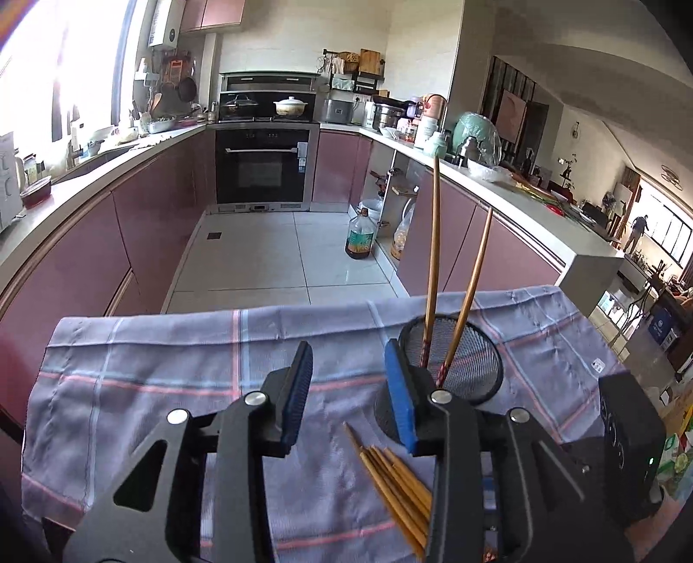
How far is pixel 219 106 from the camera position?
69.45 inches

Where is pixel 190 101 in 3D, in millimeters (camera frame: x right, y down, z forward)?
(-1460, -1641, 1717)

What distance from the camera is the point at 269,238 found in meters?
1.861

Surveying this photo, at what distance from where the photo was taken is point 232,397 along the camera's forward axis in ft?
0.723

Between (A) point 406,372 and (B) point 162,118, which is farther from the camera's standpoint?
(B) point 162,118

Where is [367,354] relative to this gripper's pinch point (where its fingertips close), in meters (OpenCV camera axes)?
(0.022, 0.049, 0.161)

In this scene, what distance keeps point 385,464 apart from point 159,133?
2.092 metres

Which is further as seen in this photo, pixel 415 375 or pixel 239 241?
pixel 239 241

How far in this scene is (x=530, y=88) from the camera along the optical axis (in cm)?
238.3

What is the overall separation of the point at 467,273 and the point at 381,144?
1.174 m

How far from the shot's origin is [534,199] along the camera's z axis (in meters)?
0.910

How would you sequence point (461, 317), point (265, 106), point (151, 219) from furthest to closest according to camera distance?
point (265, 106) > point (151, 219) > point (461, 317)

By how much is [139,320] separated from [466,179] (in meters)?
1.016

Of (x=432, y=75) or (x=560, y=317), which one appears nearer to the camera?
(x=560, y=317)

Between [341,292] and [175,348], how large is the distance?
50.64 inches

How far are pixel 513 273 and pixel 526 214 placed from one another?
7.44 inches

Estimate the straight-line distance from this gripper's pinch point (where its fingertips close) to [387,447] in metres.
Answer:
0.145

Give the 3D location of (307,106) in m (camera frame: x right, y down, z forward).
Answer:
(-0.373, -1.553, 2.014)

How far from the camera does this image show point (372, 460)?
19.1 centimetres

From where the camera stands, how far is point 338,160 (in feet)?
6.774

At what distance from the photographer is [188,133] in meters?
1.250

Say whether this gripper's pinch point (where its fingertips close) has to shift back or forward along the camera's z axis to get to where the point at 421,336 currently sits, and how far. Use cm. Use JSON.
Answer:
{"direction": "forward", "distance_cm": 8.8}

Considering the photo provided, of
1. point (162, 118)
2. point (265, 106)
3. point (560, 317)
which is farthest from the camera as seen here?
point (265, 106)

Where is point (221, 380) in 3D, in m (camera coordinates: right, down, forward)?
(-0.127, 0.101, 0.233)

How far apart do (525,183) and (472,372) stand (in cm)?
138.0

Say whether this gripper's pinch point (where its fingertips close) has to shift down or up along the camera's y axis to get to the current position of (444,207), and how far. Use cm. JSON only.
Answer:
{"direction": "up", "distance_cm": 34.3}

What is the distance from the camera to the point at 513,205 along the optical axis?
686 mm
